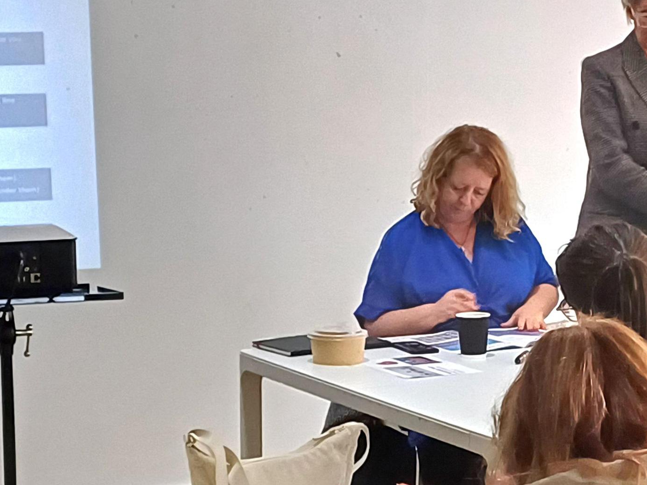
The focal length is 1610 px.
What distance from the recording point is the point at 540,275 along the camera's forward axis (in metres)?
4.73

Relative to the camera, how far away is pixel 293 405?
586 centimetres

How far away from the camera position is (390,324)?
4.54 metres

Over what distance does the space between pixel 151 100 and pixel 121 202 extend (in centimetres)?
36

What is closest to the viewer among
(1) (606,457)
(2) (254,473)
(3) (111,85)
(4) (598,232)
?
(1) (606,457)

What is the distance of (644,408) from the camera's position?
1739mm

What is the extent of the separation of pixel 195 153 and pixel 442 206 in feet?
4.31

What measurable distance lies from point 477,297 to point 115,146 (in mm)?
1530

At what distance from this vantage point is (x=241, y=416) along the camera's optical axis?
4412mm

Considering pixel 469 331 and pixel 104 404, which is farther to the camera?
pixel 104 404

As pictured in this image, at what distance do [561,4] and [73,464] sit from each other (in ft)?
8.02

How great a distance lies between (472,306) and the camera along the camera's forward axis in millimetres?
4520

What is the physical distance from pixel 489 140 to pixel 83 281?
1682 mm

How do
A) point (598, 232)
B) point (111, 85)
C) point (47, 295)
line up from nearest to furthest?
point (598, 232), point (47, 295), point (111, 85)

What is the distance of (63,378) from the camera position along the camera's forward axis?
5525mm

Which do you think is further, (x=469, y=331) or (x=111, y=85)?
(x=111, y=85)

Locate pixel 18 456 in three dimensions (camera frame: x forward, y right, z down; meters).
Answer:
(5.55, -1.03, 0.73)

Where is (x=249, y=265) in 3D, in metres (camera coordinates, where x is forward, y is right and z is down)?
(5.71, -0.26, 0.08)

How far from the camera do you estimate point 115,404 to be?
5.59 m

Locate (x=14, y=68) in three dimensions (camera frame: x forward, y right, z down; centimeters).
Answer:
(545, -101, -57)

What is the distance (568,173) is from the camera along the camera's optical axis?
610 cm

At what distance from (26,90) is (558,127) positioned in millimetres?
1959

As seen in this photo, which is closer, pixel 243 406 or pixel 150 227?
pixel 243 406
